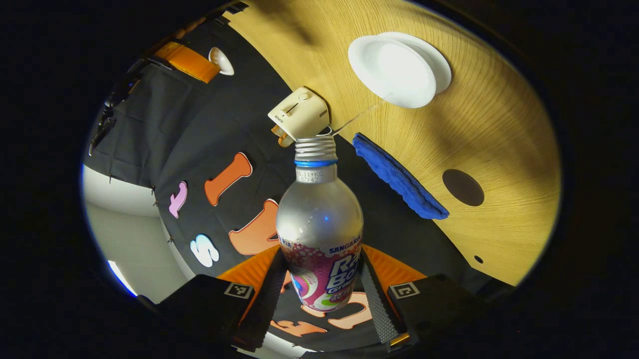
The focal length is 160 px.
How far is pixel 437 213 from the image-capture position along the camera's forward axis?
348 mm

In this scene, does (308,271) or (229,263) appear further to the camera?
(229,263)

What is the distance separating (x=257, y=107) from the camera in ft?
1.794

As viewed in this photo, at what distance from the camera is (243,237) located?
0.562 meters

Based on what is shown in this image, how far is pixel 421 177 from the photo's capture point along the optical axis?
330 millimetres

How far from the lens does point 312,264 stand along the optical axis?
0.090m

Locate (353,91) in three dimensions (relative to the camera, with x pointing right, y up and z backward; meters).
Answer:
(0.067, 0.204, -0.266)

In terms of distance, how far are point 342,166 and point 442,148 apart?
38.4 centimetres

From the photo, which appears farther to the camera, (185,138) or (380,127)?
(185,138)

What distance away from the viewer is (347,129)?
1.613ft

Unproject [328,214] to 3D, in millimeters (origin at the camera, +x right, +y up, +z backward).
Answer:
(5, -21, -87)

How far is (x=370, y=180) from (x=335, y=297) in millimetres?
471

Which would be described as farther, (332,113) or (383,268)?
(332,113)

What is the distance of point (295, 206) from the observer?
92 mm

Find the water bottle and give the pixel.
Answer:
(320,224)

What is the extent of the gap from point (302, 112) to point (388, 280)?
451 millimetres

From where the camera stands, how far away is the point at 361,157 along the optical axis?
0.559 metres

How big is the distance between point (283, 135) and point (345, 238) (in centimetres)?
48.2
